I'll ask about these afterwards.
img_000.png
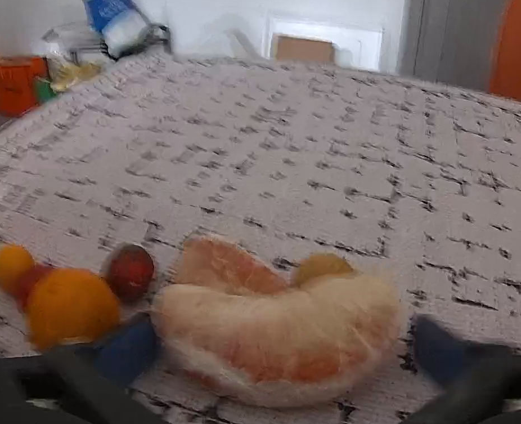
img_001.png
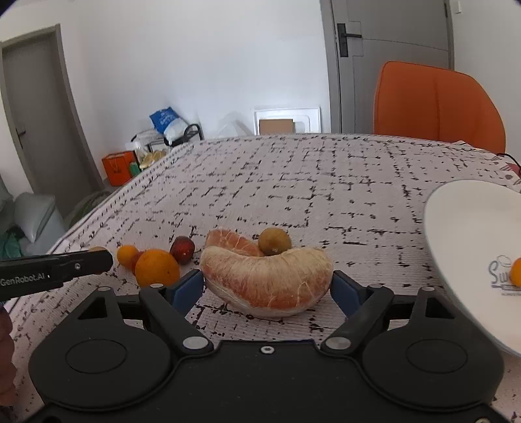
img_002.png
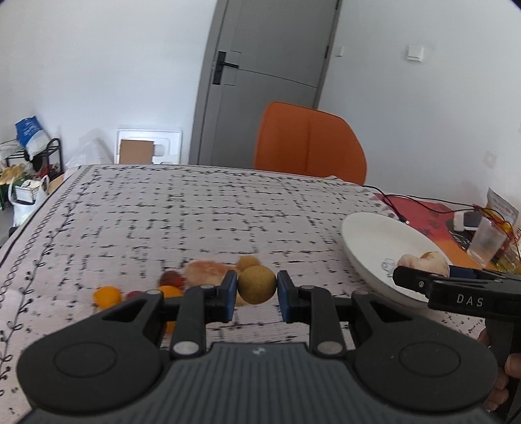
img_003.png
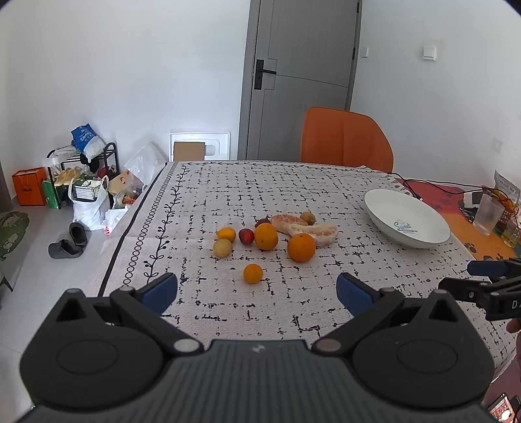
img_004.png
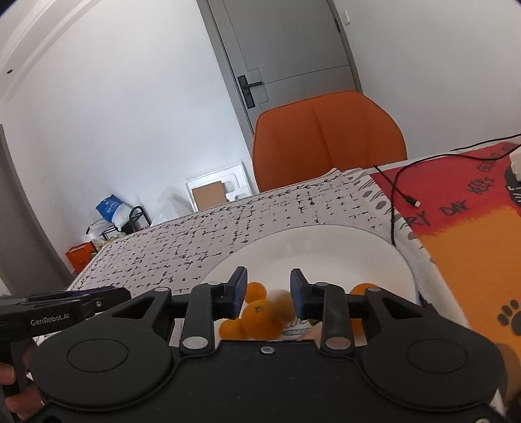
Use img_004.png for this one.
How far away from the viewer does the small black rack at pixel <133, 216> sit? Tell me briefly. About 175.5 cm.
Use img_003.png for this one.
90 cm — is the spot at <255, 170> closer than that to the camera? yep
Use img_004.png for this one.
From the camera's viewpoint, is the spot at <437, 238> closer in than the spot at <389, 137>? yep
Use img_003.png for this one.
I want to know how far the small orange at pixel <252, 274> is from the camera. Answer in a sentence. The small orange at pixel <252, 274> sits about 29.2 cm away.
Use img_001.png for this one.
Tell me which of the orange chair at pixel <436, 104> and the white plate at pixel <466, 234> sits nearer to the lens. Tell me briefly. Closer: the white plate
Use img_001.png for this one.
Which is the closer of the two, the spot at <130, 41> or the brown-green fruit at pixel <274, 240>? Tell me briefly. The brown-green fruit at pixel <274, 240>, I think.
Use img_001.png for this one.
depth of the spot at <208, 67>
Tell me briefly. Maybe 150.3 cm.
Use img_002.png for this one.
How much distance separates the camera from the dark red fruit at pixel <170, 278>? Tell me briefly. 20.7 cm from the camera.
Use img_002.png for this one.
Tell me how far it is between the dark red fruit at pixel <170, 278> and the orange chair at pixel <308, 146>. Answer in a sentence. It's about 76.3 cm.
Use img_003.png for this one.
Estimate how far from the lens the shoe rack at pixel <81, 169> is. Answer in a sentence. It's about 153.7 cm away.
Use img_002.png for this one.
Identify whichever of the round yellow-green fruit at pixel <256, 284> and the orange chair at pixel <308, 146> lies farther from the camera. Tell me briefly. The orange chair, I'd say.
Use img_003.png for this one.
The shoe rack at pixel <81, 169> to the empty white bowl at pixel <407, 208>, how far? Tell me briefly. 208.4 cm
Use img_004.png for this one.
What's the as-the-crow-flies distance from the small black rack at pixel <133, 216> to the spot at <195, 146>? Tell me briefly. Roughly 76.7 cm in a straight line.
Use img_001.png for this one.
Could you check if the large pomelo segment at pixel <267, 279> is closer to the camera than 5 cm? nope
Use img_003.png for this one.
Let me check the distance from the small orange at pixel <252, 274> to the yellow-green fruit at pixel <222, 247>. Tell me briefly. ~6.2 cm
